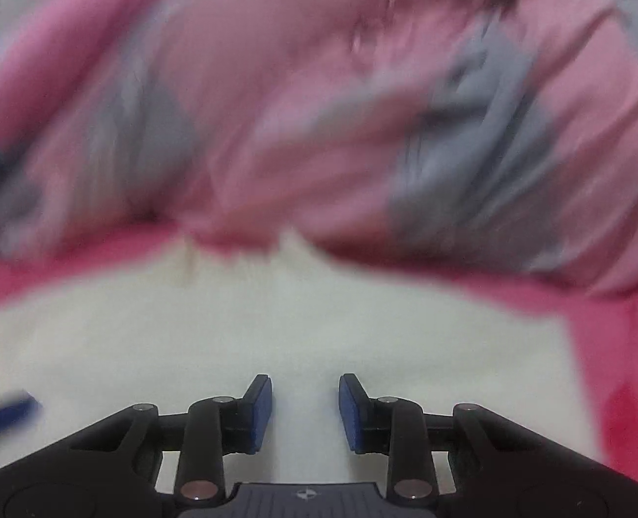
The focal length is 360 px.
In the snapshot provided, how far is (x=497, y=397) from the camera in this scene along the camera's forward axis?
0.130 meters

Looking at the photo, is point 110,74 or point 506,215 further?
point 110,74

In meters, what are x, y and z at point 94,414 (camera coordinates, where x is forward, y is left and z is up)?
(0.142, 0.109, -0.073)

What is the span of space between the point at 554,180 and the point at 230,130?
0.263m

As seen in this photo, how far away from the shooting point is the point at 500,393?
13.2cm

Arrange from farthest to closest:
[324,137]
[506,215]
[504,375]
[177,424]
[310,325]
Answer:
1. [324,137]
2. [506,215]
3. [310,325]
4. [504,375]
5. [177,424]

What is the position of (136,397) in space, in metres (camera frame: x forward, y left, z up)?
(0.151, 0.088, -0.065)

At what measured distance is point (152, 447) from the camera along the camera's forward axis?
2.83 inches

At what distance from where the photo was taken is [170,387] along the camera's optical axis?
15.6 centimetres

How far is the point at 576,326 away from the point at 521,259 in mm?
60

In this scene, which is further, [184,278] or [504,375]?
[184,278]

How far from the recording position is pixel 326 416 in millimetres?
134

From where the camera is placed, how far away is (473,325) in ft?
0.555

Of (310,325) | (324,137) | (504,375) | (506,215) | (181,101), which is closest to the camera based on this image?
(504,375)

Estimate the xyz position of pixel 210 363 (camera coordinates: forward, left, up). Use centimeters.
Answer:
(16.9, 5.3, -5.0)

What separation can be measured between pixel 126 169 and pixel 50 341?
185 millimetres

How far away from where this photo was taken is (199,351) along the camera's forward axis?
177 mm

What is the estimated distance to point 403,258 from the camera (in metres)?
0.252

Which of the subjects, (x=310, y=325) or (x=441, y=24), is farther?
(x=441, y=24)

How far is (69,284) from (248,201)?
0.546ft

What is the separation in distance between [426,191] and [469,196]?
2.7 cm

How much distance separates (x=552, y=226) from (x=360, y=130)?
144mm

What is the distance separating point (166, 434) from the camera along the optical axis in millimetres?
80
